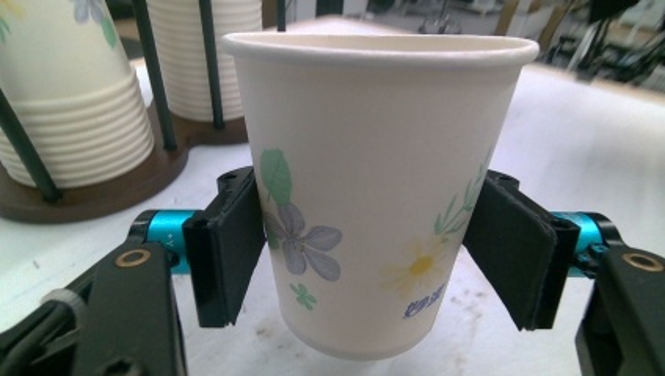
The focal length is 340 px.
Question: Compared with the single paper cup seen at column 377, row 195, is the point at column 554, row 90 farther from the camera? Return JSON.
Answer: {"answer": true}

